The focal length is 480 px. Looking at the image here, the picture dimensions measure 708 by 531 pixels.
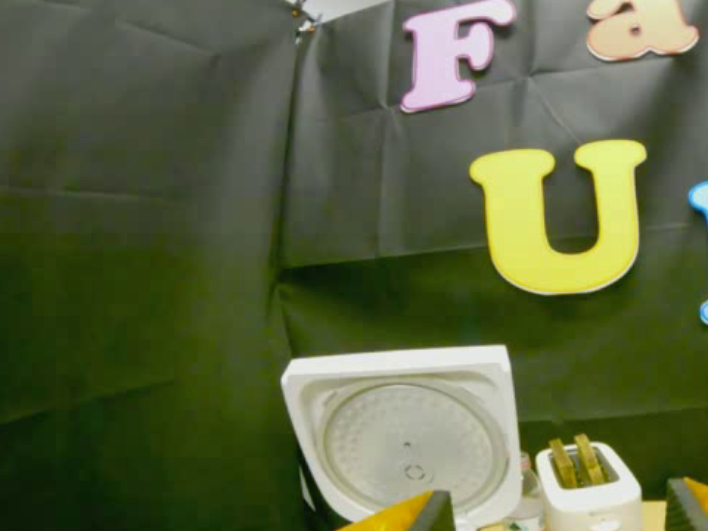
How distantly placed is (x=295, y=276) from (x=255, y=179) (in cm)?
29.7

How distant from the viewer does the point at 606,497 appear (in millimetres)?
475

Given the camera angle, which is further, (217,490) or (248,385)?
(248,385)

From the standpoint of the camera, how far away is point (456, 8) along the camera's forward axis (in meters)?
1.077

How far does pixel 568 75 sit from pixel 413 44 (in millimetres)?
442

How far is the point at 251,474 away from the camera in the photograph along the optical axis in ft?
3.271

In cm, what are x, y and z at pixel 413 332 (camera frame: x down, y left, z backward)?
(16.6, -12.8, -102.1)

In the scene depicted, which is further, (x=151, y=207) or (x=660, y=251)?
(x=151, y=207)

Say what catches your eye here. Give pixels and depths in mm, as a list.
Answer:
- white toaster (593, 519): 469 mm

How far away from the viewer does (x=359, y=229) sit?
1.111m

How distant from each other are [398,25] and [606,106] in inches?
25.92

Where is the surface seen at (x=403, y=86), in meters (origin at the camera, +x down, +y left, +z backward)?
(-0.508, -0.090, -1.117)

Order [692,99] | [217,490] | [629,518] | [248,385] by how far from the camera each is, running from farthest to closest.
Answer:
[248,385] > [217,490] > [692,99] > [629,518]

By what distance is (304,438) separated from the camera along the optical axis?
1.674ft

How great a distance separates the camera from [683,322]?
71.9 cm

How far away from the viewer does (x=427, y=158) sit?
41.15 inches

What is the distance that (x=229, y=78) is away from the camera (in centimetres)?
113.6

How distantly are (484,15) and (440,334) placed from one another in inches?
35.50
